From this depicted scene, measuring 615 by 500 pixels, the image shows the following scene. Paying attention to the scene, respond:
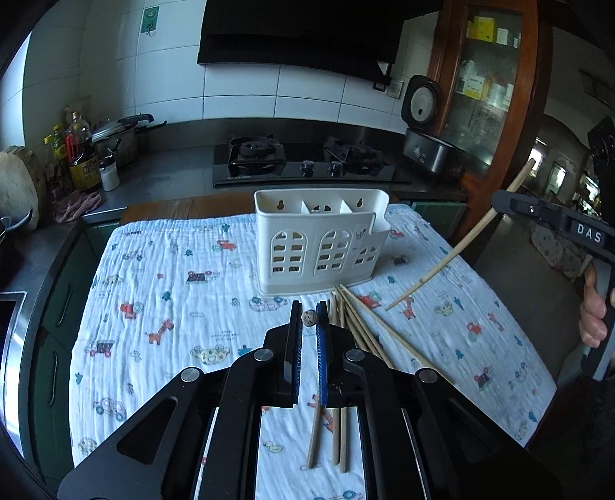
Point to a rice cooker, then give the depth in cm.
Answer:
(426, 146), 91.0 cm

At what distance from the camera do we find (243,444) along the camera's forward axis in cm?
3.8

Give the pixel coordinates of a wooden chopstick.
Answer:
(309, 317)

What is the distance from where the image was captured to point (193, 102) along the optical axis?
2.595ft

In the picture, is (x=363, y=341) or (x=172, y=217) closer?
(x=363, y=341)

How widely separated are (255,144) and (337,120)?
19.58 inches

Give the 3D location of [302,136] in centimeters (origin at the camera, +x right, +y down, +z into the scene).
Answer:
(-3.7, -53.8, 104.9)

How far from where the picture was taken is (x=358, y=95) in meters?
1.006

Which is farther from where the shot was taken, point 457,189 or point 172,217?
point 457,189

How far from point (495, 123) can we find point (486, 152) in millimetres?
166

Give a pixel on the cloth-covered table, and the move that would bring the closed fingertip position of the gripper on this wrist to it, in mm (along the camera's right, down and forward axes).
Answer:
[173,292], offset (-211, 33, 187)

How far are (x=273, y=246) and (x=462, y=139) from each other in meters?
1.276

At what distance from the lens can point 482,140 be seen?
2.877 feet

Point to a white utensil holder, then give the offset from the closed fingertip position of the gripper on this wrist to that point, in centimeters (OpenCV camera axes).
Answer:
[321,240], offset (1.4, -4.4, 16.8)

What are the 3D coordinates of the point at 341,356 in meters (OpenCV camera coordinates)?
(0.011, 0.037, 0.075)

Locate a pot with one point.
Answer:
(120, 145)

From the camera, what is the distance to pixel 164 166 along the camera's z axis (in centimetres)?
70.3

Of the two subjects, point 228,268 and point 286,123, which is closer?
point 228,268

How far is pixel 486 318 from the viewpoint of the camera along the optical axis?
1.151 ft

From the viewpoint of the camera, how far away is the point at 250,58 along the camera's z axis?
70.3 centimetres

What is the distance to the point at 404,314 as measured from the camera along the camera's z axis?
345mm

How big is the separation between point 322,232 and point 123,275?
34.8cm

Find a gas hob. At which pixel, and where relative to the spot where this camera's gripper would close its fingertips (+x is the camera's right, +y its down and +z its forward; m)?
(303,164), offset (-0.020, -0.319, 0.633)
